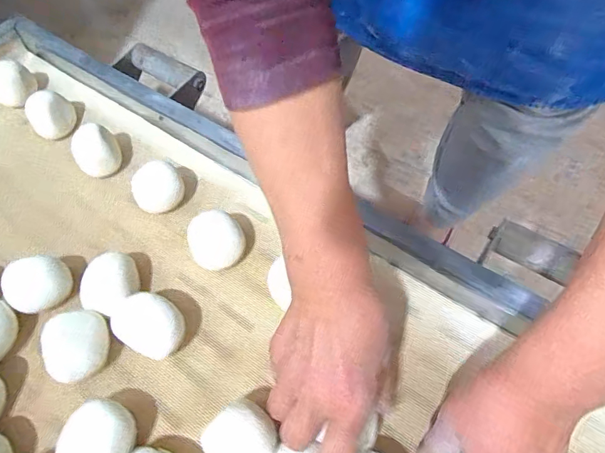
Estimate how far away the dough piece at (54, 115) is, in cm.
50.6
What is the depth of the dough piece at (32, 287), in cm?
38.7
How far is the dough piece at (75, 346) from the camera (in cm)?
36.0
